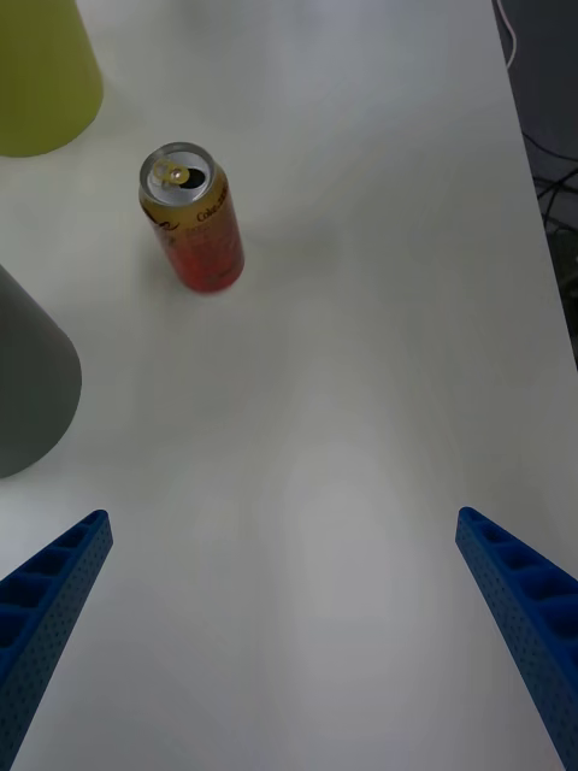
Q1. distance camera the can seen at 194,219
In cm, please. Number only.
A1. 33.0

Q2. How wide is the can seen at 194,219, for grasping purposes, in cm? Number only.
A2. 6.0

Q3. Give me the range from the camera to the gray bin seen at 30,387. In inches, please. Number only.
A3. 13.4

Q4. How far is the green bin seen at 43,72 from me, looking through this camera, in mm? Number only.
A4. 417

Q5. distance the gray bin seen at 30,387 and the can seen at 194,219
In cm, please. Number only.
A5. 16.8

